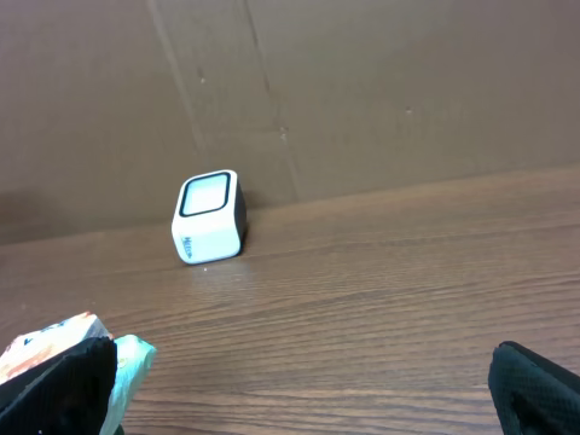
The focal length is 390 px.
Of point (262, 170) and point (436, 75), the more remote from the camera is point (262, 170).
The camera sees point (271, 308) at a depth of 41.7 cm.
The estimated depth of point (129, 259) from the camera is 62.5 cm.
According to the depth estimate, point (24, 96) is 68.6 cm from the camera.
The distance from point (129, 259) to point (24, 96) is 34.8 cm.
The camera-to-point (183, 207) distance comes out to 55.7 cm.
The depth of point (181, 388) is 34.9 cm.
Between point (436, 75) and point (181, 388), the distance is 48.6 cm.
